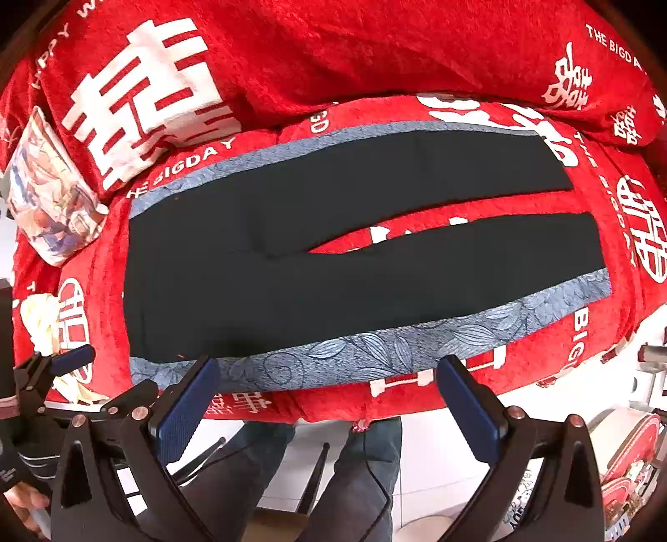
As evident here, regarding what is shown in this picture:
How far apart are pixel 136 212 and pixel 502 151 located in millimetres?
663

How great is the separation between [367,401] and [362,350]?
0.079m

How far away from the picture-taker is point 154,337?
0.326 meters

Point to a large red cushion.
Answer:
[292,54]

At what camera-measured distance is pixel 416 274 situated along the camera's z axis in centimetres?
28.5

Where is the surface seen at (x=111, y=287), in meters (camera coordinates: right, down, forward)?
(-0.423, 0.009, 0.375)

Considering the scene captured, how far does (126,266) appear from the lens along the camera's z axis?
0.364 meters

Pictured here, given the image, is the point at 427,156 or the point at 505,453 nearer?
the point at 505,453

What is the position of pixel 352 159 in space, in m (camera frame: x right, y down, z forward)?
(0.039, -0.179, 0.343)

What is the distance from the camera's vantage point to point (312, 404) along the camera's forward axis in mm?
338

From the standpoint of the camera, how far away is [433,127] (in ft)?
1.094

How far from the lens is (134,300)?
13.36 inches

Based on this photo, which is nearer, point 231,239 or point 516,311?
point 516,311

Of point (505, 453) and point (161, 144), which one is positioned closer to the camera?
point (505, 453)

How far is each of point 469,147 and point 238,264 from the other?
1.270 ft

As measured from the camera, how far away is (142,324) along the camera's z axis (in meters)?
0.330

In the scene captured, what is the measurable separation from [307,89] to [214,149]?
0.207 metres

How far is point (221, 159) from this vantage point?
15.80 inches
